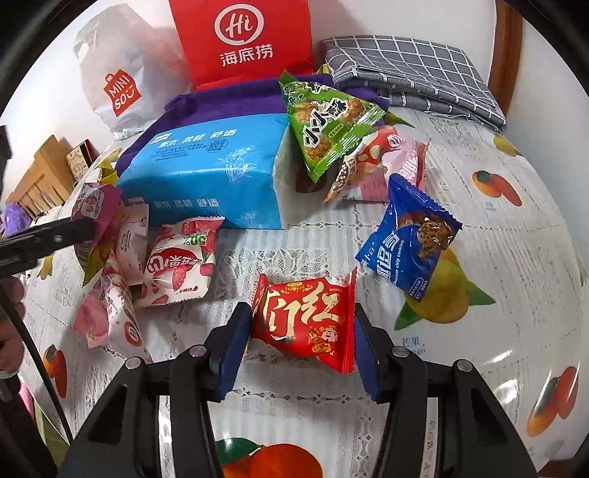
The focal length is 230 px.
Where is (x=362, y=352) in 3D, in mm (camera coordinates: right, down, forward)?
(26, 43, 85)

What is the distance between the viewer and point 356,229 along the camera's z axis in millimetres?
164

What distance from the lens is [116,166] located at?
0.226 meters

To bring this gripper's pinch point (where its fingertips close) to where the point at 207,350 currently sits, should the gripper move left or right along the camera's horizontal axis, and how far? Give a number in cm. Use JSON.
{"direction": "left", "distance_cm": 3.6}

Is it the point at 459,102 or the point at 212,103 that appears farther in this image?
the point at 212,103

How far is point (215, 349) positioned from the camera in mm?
76

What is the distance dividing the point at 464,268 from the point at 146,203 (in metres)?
0.260

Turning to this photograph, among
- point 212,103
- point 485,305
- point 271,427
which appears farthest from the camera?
point 212,103

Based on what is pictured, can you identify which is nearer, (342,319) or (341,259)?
(342,319)

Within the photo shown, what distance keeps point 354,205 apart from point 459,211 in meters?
0.100

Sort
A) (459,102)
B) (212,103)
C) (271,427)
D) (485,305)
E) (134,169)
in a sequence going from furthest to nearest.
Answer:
1. (212,103)
2. (459,102)
3. (134,169)
4. (485,305)
5. (271,427)

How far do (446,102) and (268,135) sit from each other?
0.310 meters

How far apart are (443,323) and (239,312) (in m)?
0.122

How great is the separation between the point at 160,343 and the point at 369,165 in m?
0.190

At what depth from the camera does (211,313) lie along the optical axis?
13.6cm

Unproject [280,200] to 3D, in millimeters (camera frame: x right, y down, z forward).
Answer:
(-13, -33, 148)

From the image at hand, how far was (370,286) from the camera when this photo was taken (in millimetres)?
137

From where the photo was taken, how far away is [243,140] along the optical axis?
0.458 ft

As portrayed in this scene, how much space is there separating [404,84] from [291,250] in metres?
0.289

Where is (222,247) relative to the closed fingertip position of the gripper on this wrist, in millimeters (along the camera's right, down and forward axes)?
(-59, -38, 36)

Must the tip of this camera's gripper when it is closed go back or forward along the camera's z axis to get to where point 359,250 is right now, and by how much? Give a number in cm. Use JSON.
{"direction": "forward", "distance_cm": 2.4}

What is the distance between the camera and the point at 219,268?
0.155 metres

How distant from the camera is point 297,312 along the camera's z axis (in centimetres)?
10.8

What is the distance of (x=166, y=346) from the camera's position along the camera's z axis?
12.3 centimetres

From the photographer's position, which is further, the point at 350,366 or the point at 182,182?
the point at 182,182

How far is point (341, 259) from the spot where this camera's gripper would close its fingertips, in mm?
46

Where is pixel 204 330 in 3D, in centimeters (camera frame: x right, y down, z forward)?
(-6.1, 5.1, 12.9)
